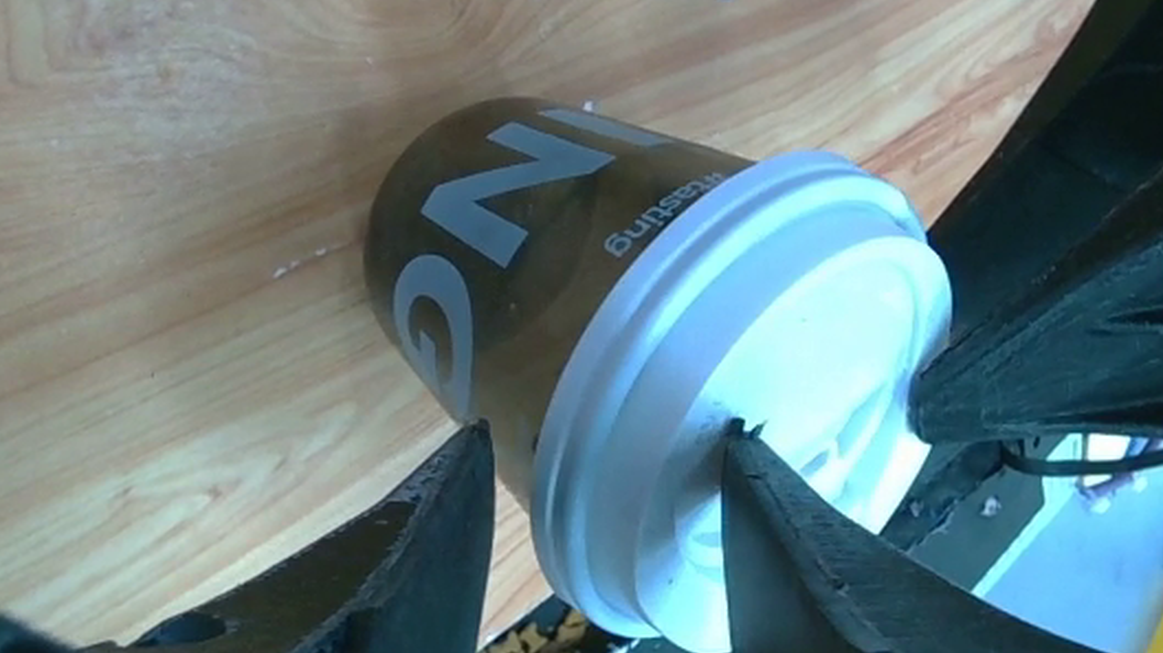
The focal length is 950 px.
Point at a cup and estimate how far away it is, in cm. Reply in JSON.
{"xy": [647, 289], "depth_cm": 14.0}
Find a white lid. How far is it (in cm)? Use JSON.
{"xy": [770, 322], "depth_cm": 14.2}
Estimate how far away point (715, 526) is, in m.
0.154
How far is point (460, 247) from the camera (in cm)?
18.5
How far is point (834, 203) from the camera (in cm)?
15.1
